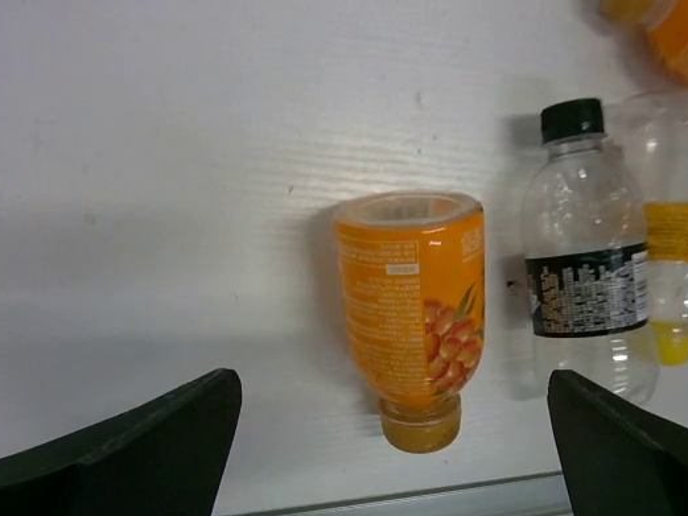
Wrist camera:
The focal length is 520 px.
* **the orange bottle near (411, 244) width, estimated:** 6 cm
* **the orange bottle near (411, 244) range from camera:** 19 cm
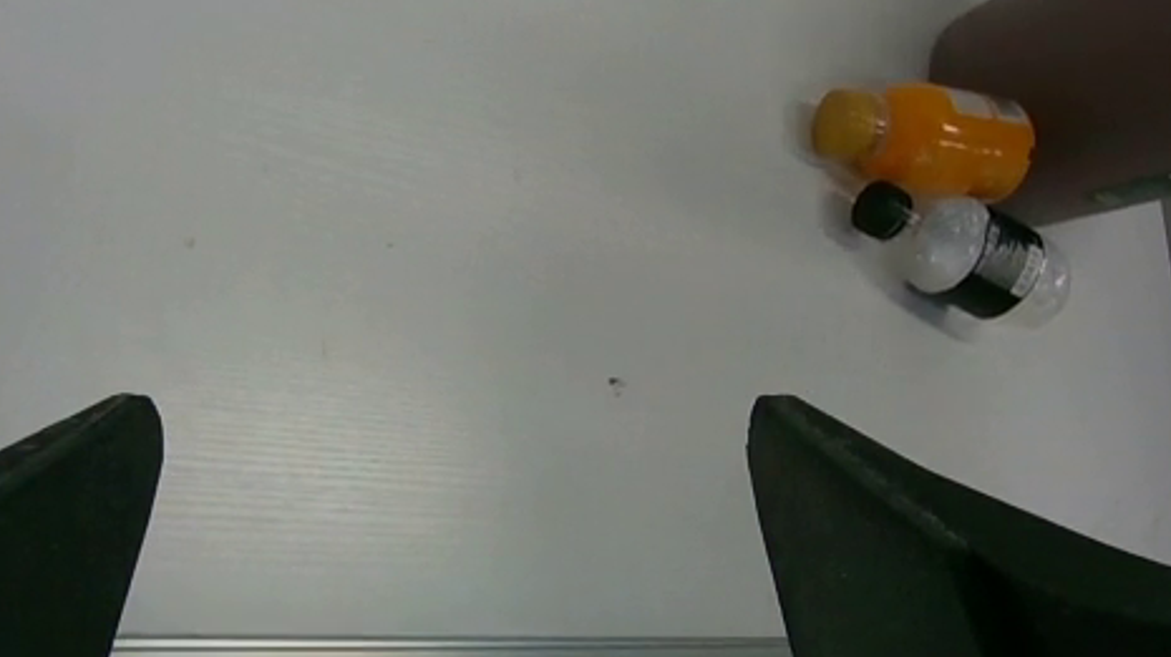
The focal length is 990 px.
* **the orange bottle near (933, 142) range from camera:** 54 cm
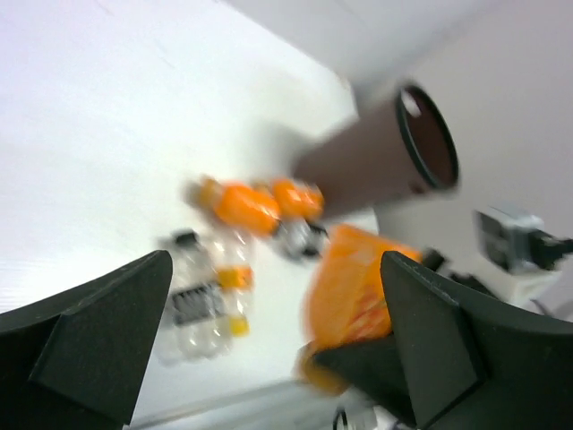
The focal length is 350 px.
* **the brown bin near (397, 152) range from camera:** 51 cm
